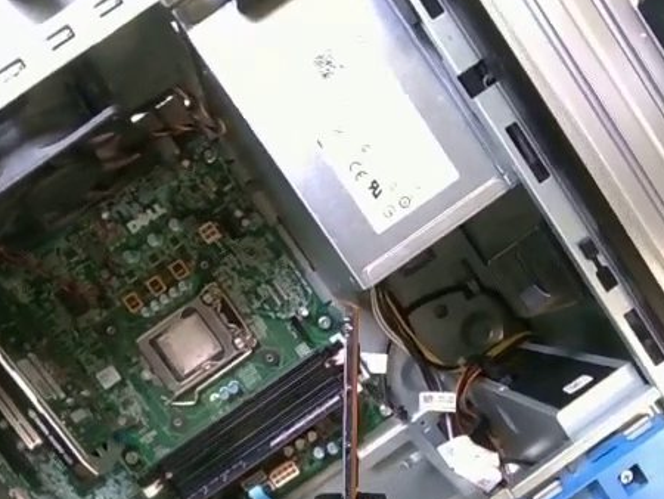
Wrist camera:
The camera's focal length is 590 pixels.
The processor socket has a depth from the camera of 38.2 cm.
The estimated width of the processor socket is 6.8 cm.
